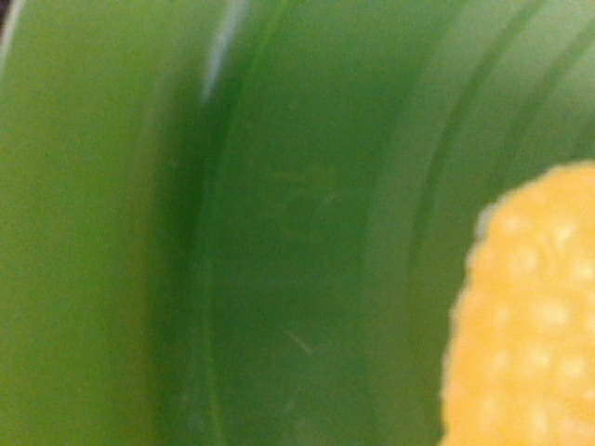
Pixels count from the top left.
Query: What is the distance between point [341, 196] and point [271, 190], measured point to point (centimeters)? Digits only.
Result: 0.8
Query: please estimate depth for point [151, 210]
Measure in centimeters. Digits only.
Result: 6.4
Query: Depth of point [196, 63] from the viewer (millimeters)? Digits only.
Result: 65
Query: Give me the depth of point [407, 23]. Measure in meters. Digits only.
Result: 0.066
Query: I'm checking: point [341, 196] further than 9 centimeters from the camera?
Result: No
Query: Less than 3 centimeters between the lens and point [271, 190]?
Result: No
